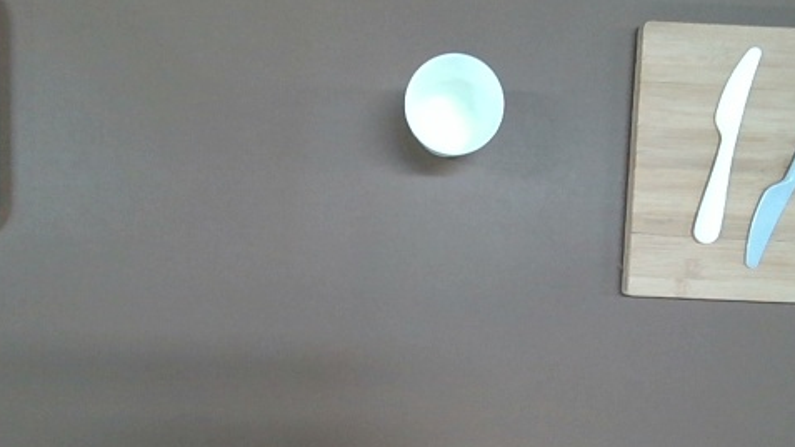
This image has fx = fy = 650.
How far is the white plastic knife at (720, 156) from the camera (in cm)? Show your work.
Physical size ≈ 16.5 cm
Opposite edges: (701, 242), (745, 54)
Apparent size = √((745 − 701)² + (242 − 54)²) = 193 px
Distance = focal length × physical size / apparent size = 650 × 16.5 / 193 = 55.6 cm
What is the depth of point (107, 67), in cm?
56.2
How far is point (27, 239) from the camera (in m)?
0.57
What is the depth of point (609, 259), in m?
0.58
